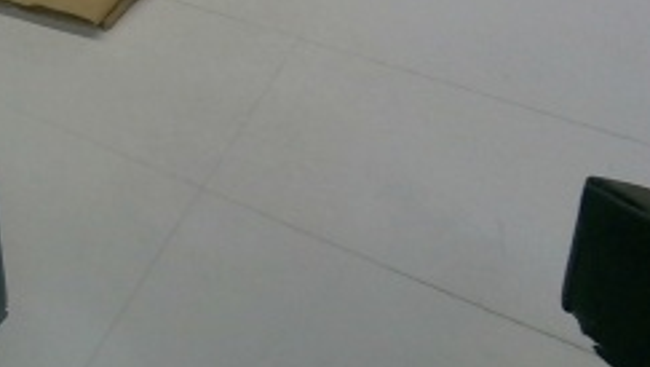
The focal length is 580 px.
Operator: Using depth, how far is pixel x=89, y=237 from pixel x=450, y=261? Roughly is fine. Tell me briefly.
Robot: Roughly 5 inches.
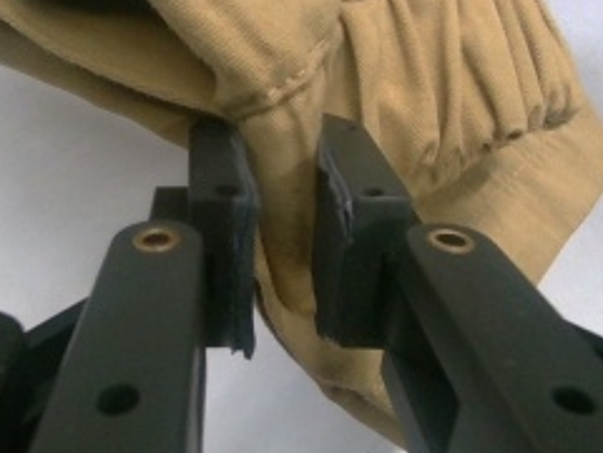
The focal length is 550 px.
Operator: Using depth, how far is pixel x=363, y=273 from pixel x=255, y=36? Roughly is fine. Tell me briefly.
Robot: Roughly 2 inches.
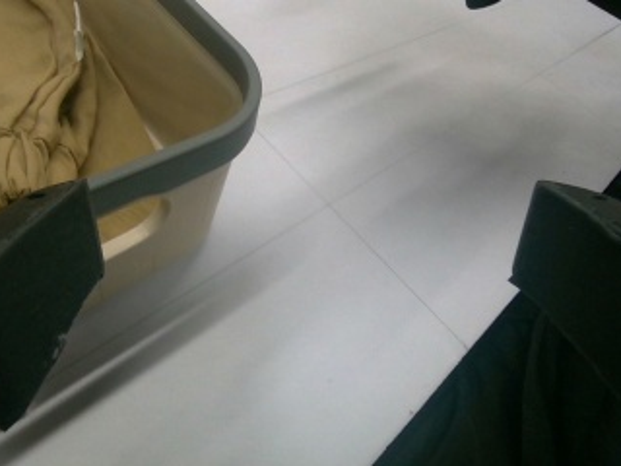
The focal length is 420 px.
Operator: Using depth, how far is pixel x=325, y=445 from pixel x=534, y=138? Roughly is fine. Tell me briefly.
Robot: Roughly 12 inches.
